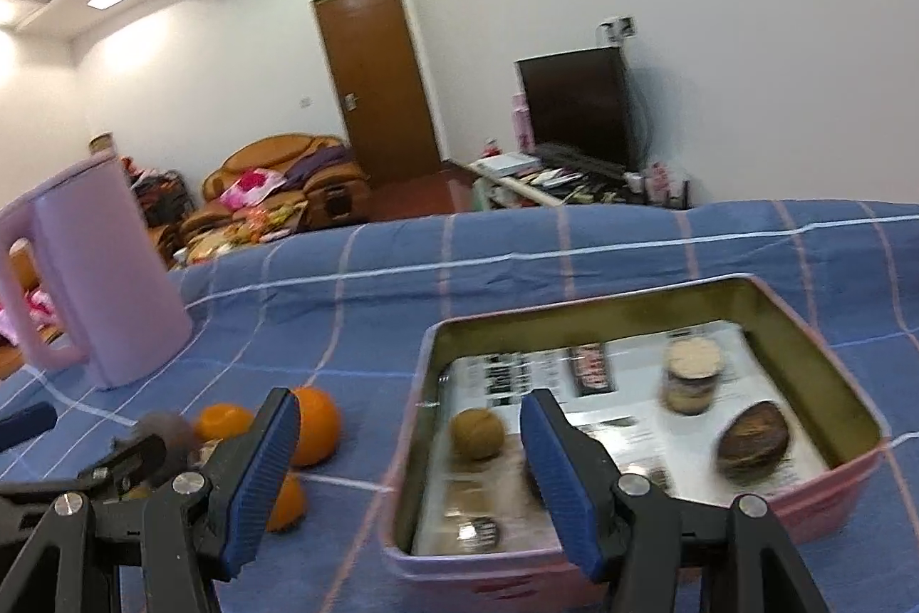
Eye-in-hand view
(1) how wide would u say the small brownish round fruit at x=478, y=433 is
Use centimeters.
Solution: Around 2.7 cm across.
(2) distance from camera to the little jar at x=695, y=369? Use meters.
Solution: Roughly 0.179 m from the viewpoint.
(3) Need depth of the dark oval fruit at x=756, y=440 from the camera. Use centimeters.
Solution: 13.1 cm from the camera.
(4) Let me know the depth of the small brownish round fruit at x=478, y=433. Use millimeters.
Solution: 202 mm.
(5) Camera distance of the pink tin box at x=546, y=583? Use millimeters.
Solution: Maybe 113 mm.
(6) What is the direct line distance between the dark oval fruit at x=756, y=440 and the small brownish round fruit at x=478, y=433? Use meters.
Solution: 0.133 m or so.
